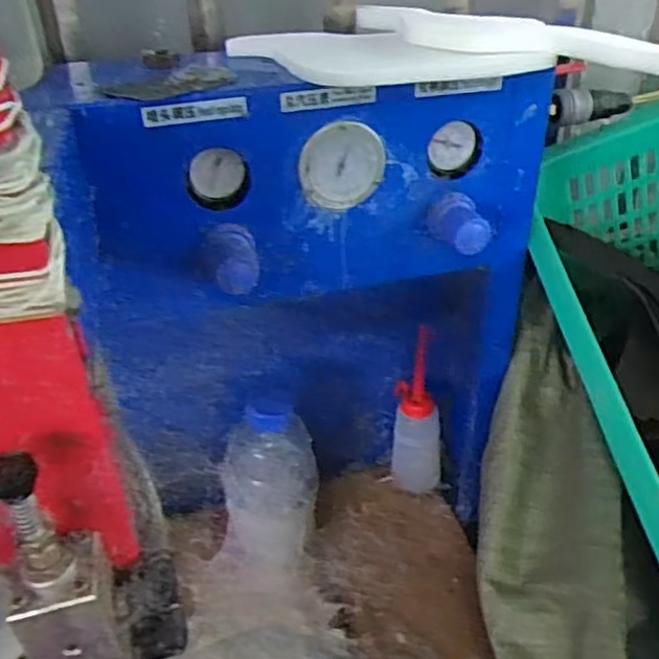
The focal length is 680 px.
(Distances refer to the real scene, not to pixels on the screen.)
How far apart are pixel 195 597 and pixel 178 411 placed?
173mm

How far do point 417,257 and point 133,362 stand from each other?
0.266 metres

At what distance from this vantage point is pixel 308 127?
0.427m

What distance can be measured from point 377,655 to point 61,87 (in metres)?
0.499

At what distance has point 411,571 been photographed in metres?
0.643

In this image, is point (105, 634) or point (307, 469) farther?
point (307, 469)

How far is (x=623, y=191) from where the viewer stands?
0.613 metres

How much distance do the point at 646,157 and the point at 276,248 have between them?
1.148 feet

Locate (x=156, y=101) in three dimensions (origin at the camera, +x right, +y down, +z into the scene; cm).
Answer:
(-10.1, -13.2, 39.3)

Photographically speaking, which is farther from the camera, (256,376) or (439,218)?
(256,376)

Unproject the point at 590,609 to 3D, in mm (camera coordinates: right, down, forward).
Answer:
(181, 195, 470)

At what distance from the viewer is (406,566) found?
648 millimetres

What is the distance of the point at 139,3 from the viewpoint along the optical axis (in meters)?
0.603

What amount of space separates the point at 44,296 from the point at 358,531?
20.16 inches

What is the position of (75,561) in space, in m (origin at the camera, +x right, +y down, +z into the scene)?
(-0.103, 0.094, 0.276)

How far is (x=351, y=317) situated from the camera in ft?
2.115

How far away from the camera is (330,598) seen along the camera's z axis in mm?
618

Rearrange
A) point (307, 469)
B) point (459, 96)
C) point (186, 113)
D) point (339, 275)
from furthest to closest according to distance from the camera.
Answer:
1. point (307, 469)
2. point (339, 275)
3. point (459, 96)
4. point (186, 113)

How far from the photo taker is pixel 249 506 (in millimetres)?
602

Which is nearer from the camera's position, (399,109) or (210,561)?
(399,109)

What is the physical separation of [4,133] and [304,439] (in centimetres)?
44.3

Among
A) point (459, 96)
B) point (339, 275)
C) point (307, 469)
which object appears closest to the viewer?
point (459, 96)

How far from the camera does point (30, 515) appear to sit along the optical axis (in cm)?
25.7
